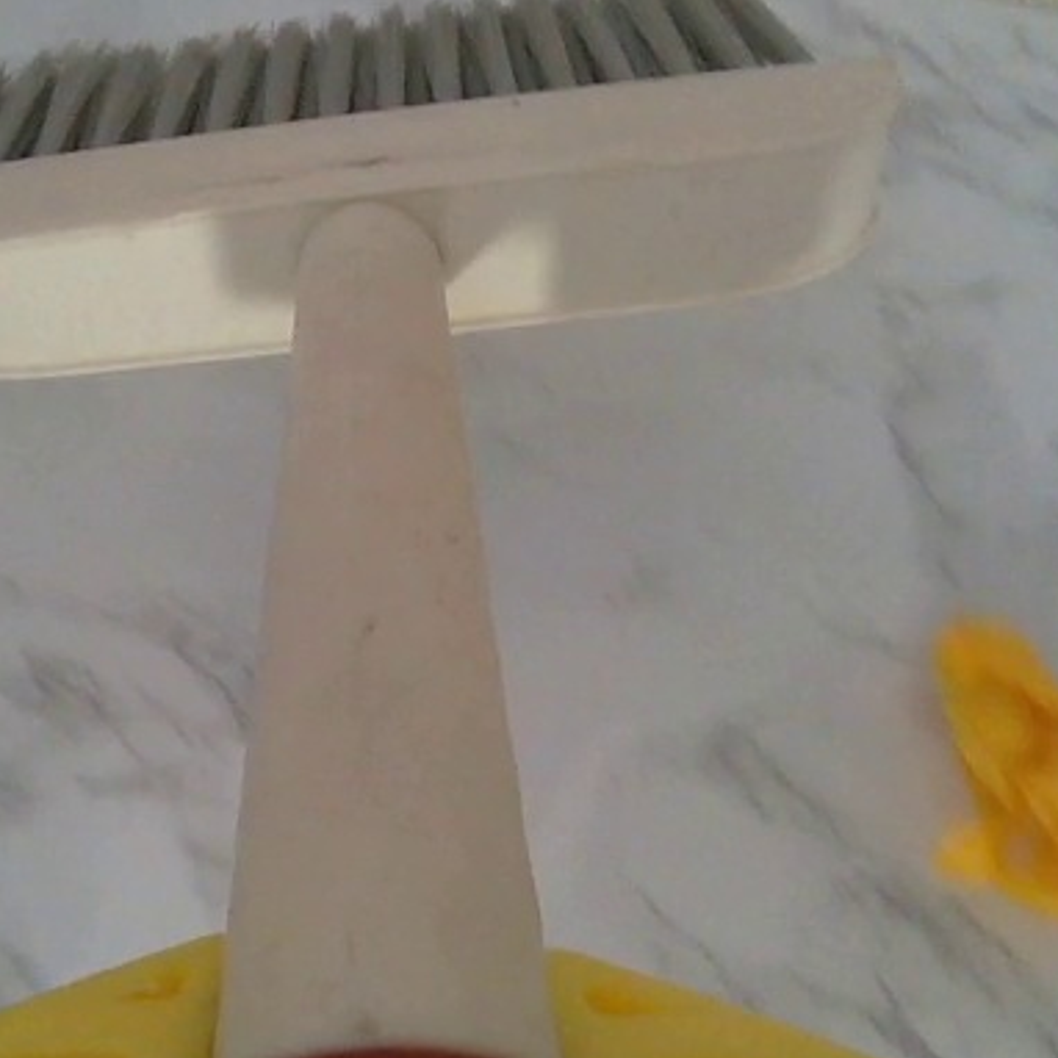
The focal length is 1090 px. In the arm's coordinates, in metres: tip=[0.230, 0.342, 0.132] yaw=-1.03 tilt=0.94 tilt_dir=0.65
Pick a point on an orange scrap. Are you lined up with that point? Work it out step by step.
Orange scrap: pixel (1039, 785)
Where the gripper would land if lowered straight down: (394, 1000)
Gap right in the image ≈ 0.096 m
Gap up in the image ≈ 0.046 m
Image right, in the arm's axes = (cos(yaw), sin(yaw)) = (cos(-1.03), sin(-1.03)) = (0.515, -0.857)
Image up, in the arm's axes = (-sin(yaw), cos(yaw)) = (0.857, 0.515)
Move = gap right * image right + gap up * image up = 0.096 * (0.515, -0.857) + 0.046 * (0.857, 0.515) = (0.089, -0.059) m
New position = tip + move = (0.230, 0.342) + (0.089, -0.059) = (0.319, 0.283) m
Distance to move = sqrt(0.089^2 + (-0.059)^2) = 0.107 m
Lined up (within 0.02 m)? 0.107 >= 0.02, so no
